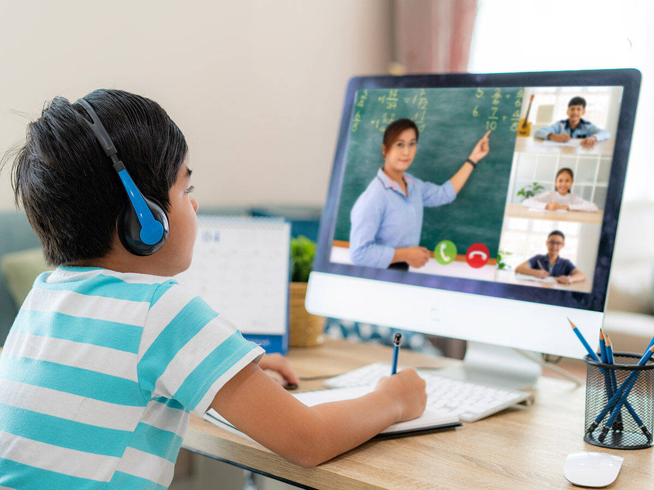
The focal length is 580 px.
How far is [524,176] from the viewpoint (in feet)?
3.04

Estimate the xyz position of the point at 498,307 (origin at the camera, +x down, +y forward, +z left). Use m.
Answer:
(0.10, 0.91, -0.27)

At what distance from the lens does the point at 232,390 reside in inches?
23.5

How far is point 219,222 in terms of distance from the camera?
46.2 inches

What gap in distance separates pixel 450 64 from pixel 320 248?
7.58 feet

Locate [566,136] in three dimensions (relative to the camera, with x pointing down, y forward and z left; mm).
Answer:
(-170, 907, -374)

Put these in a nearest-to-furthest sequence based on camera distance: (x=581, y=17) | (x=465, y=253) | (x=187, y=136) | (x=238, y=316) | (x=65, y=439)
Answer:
1. (x=65, y=439)
2. (x=465, y=253)
3. (x=238, y=316)
4. (x=187, y=136)
5. (x=581, y=17)

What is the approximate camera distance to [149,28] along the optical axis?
1.72 metres

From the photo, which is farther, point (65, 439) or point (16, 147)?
point (16, 147)

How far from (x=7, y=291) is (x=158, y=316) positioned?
91 centimetres

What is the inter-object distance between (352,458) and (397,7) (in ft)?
9.41

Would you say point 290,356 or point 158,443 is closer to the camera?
point 158,443

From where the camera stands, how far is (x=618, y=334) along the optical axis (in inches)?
117

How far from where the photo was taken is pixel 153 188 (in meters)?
0.68

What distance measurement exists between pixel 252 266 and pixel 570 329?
23.5 inches

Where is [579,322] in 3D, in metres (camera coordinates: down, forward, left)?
(0.11, 0.84, -0.37)

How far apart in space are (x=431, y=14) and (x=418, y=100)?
227 cm

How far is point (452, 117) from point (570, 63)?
7.92ft

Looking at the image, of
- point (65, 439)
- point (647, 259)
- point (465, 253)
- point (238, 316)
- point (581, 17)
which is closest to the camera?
point (65, 439)

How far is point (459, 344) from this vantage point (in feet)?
5.63

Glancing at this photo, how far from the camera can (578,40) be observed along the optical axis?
299cm

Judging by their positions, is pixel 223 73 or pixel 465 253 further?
pixel 223 73

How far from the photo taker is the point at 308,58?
248cm
